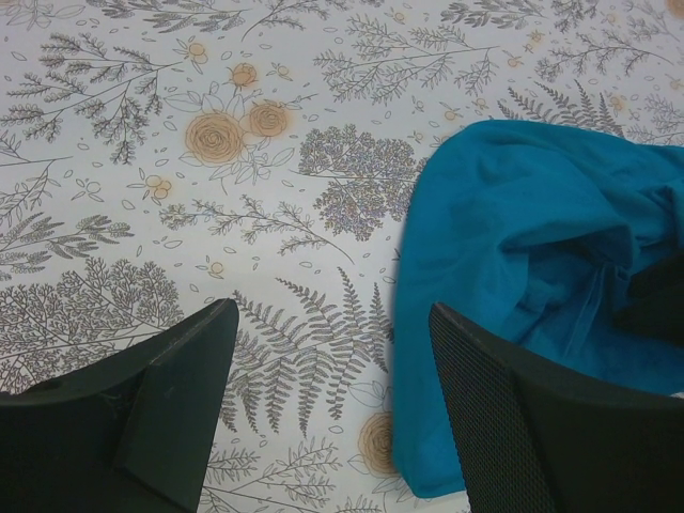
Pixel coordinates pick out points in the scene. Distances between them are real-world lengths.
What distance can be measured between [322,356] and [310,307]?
0.108 feet

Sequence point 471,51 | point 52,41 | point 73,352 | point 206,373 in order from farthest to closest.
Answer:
point 471,51, point 52,41, point 73,352, point 206,373

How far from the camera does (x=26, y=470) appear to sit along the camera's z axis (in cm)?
5.5

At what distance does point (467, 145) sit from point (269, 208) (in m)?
0.16

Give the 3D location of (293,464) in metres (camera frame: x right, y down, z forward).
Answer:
(-0.025, 0.125, 0.257)

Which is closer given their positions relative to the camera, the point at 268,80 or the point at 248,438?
the point at 248,438

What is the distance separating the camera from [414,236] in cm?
29.3

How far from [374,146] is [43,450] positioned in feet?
0.96

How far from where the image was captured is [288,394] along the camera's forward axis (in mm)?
265

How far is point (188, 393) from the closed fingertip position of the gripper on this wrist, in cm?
5.9

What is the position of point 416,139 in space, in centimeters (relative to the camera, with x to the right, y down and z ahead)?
(6.4, -9.4, 32.6)

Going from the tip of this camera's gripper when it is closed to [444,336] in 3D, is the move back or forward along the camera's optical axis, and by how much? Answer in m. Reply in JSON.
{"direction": "back", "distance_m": 0.020}

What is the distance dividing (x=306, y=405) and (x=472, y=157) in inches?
8.34

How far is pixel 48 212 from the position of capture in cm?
25.9

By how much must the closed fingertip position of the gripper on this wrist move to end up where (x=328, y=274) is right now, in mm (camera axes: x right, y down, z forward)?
(-2, -9, 138)

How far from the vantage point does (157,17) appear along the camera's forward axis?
0.30 m

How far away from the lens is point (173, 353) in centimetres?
9.6

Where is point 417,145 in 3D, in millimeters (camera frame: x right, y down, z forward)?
(65, -89, 325)

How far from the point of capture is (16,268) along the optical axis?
9.76 inches

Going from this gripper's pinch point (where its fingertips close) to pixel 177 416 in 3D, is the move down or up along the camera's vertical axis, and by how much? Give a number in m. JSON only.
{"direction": "down", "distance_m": 0.018}

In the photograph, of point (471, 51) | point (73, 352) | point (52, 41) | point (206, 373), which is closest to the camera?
point (206, 373)

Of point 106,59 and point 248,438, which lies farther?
point 106,59

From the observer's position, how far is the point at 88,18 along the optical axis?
292mm

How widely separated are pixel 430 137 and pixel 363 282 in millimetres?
131

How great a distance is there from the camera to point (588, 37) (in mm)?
391

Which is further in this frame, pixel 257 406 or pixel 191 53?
pixel 191 53

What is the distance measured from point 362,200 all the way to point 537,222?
0.12m
